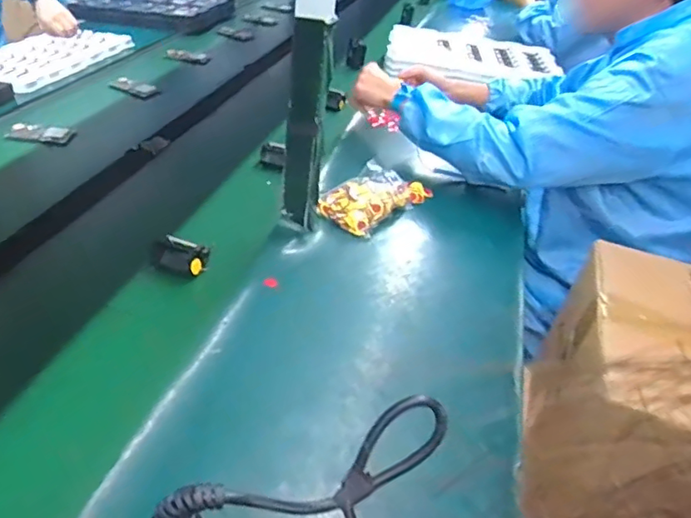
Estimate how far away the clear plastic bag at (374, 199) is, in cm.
91.1
